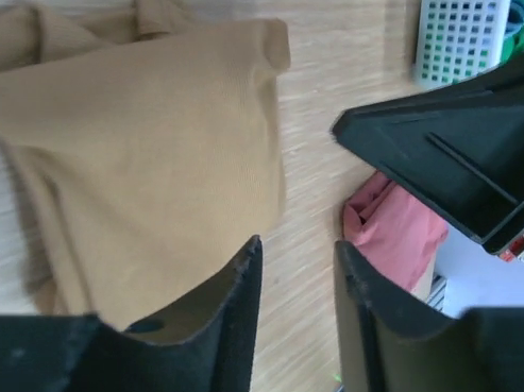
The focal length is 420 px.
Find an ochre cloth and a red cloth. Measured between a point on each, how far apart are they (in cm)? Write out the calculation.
Ochre cloth: at (130, 194), depth: about 21.5 cm
Red cloth: at (396, 232), depth: about 46.1 cm
Offset across the image: about 19.4 cm
Depth offset = 46.1 - 21.5 = 24.6 cm
Distance = sqrt(offset across the image^2 + depth offset^2) = sqrt(19.4^2 + 24.6^2) = 31.3 cm
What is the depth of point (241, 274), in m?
0.102
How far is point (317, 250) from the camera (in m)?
0.442
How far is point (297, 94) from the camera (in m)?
0.352
